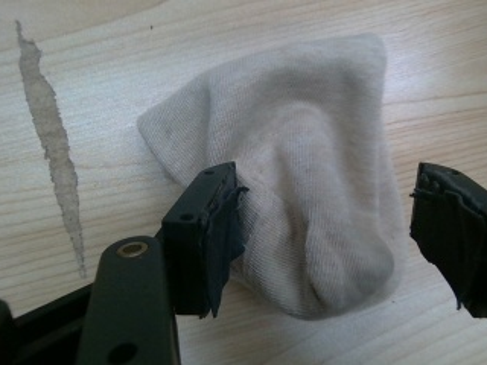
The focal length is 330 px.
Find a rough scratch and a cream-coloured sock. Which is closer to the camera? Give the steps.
Rough scratch: at (46, 130), depth ≈ 11.7 cm
Cream-coloured sock: at (299, 198), depth ≈ 9.7 cm
Depths: 9.7 < 11.7
Closer: cream-coloured sock
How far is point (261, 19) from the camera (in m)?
0.131
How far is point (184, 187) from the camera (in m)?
0.121
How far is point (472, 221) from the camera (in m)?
0.077
